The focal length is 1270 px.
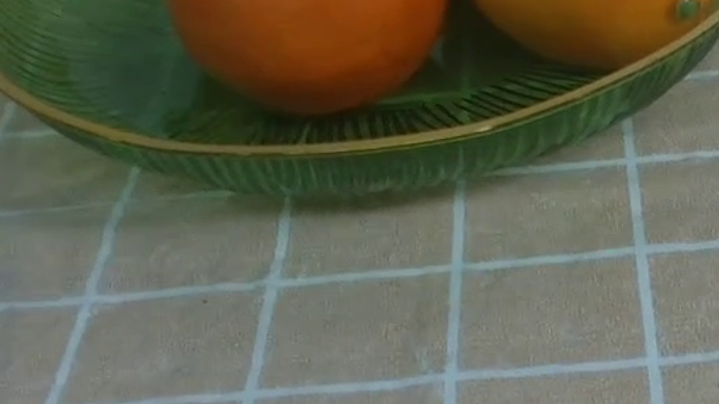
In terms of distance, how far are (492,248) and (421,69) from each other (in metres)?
0.09

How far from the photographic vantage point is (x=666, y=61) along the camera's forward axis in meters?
0.32

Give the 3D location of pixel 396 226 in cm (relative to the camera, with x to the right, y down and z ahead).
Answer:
(1.0, 0.7, 34.8)

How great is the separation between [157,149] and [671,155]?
0.451 feet

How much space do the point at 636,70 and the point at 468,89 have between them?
8.5 cm

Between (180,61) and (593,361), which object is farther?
(180,61)

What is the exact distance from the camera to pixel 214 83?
41.7 cm

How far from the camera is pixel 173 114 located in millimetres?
406

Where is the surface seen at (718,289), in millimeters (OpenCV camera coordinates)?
(88, 21, 305)

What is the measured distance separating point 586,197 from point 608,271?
0.03m

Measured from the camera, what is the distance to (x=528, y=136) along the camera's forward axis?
1.048ft

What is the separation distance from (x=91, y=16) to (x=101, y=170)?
0.07m

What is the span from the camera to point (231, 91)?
412 mm

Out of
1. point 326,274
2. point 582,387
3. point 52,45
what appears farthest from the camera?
point 52,45

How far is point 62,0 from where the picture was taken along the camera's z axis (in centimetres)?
43.7

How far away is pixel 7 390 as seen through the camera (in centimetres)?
32.8

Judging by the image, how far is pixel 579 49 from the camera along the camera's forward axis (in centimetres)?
36.1

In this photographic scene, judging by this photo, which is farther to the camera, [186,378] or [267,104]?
[267,104]

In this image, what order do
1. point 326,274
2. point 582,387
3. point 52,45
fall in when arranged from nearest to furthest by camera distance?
1. point 582,387
2. point 326,274
3. point 52,45

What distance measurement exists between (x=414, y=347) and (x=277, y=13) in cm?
9.9

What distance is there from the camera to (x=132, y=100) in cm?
41.2

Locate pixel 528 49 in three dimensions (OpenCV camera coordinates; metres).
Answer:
(0.050, -0.046, 0.380)

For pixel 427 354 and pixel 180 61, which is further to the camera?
pixel 180 61
